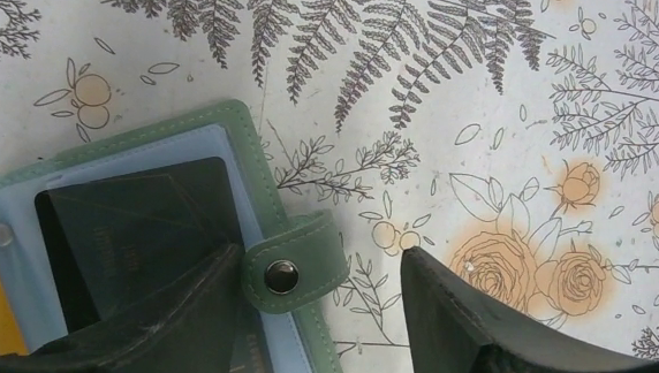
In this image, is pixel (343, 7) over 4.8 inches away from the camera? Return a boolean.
true
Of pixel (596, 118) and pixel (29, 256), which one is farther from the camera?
pixel (596, 118)
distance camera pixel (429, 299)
roughly 4.2 inches
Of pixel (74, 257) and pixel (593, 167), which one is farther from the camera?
pixel (593, 167)
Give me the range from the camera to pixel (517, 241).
roughly 7.6 inches
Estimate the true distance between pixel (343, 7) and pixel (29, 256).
roughly 5.0 inches
